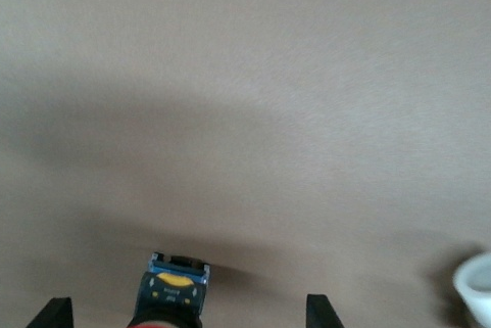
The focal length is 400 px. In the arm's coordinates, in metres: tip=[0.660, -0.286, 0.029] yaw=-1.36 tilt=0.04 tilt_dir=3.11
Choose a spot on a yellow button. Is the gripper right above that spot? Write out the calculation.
Yellow button: at (178, 281)
Going straight down, the gripper lands at: (191, 305)
Error right in the picture ≈ -0.006 m
Error up in the picture ≈ 0.007 m
Picture right, in the arm's axes = (cos(yaw), sin(yaw)) = (cos(-1.36), sin(-1.36)) = (0.209, -0.978)
Picture up, in the arm's axes = (-sin(yaw), cos(yaw)) = (0.978, 0.209)
Move = error right × picture right + error up × picture up = -0.006 × (0.209, -0.978) + 0.007 × (0.978, 0.209) = (0.006, 0.007) m
Goal = tip + move = (0.660, -0.286) + (0.006, 0.007) = (0.666, -0.279) m
Distance to move = √(0.006² + 0.007²) = 0.009 m
Lined up (within 0.02 m)? 0.009 < 0.02, so yes
